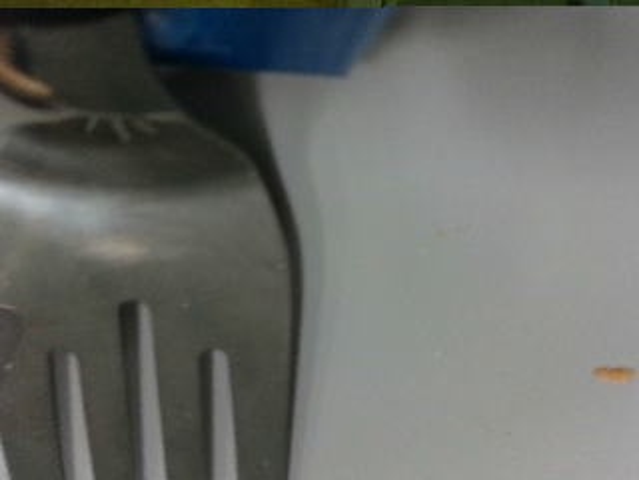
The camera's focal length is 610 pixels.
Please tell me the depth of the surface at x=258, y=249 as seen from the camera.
around 8.5 centimeters
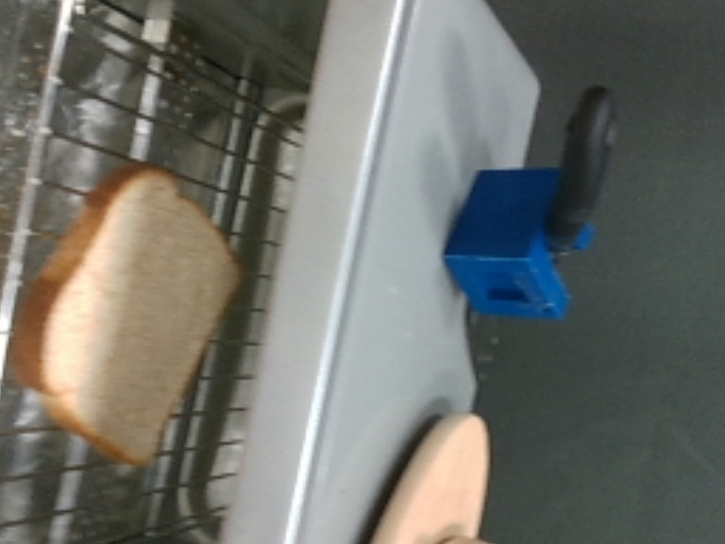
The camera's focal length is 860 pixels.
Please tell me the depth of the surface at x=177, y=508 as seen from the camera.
around 51.1 centimeters
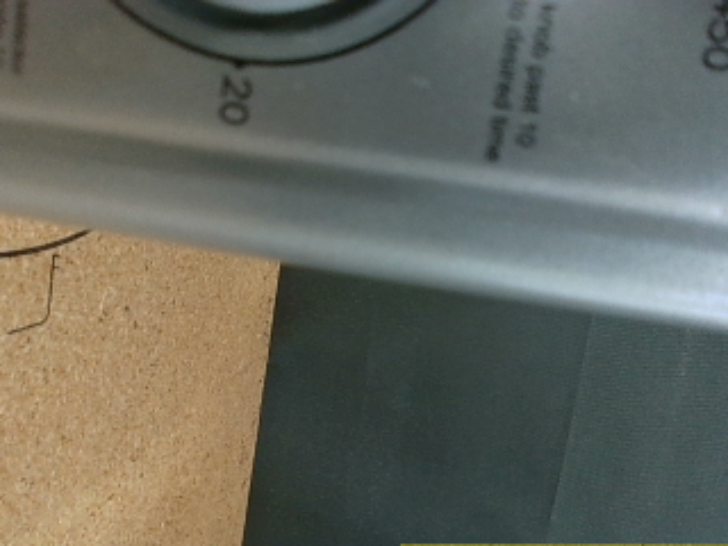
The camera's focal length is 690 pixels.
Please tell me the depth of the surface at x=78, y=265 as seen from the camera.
around 23.8 centimeters
